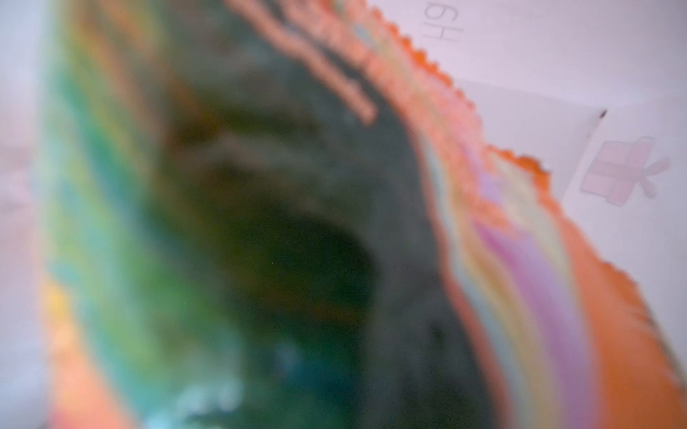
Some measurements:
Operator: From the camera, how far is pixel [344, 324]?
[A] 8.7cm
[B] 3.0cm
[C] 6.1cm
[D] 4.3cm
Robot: D
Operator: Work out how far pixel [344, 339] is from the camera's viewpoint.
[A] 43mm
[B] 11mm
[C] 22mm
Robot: A
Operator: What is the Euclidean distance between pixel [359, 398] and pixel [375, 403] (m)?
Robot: 0.004m
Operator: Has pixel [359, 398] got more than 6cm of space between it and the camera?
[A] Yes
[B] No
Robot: B
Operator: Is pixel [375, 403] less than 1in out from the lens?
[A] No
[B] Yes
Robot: A
